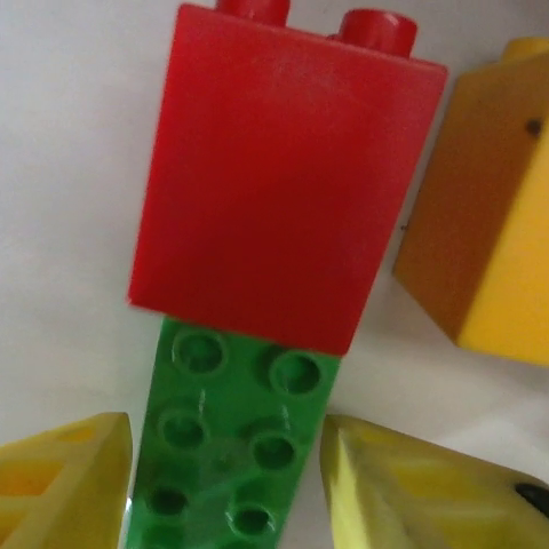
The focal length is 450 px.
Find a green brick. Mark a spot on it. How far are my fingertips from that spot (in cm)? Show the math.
Where the fingertips would meet: at (228, 435), depth ~ 9.4 cm
Green brick: at (224, 383), depth ~ 7.4 cm
Ahead = object depth - fingertip depth = 7.4 - 9.4 = -2.0 cm
Right of the fingertips ~ -0.1 cm
Down from the fingertips ~ -1.6 cm
Distance = sqrt(ahead**2 + right**2 + down**2) = sqrt((-2.0)**2 + (-0.1)**2 + (-1.6)**2) = 2.6 cm
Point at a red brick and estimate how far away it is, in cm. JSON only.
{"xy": [281, 183], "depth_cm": 5.5}
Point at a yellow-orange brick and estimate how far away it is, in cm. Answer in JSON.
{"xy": [510, 229], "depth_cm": 5.5}
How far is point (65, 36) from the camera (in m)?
0.081
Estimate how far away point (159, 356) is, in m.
0.074
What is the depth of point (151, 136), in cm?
8.5
